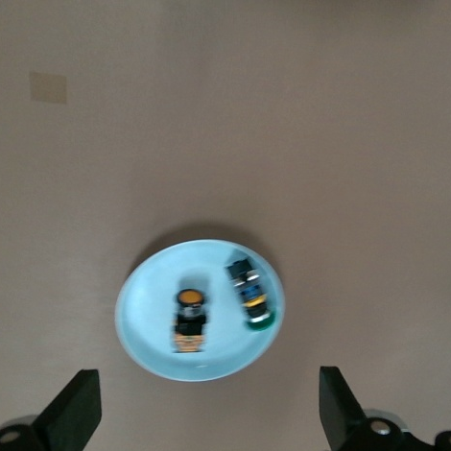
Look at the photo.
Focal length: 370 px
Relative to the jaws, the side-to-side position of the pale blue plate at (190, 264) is 1.5 inches left.
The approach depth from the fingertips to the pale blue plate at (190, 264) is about 9.7 inches.
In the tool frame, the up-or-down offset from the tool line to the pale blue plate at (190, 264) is 0.3 inches up.
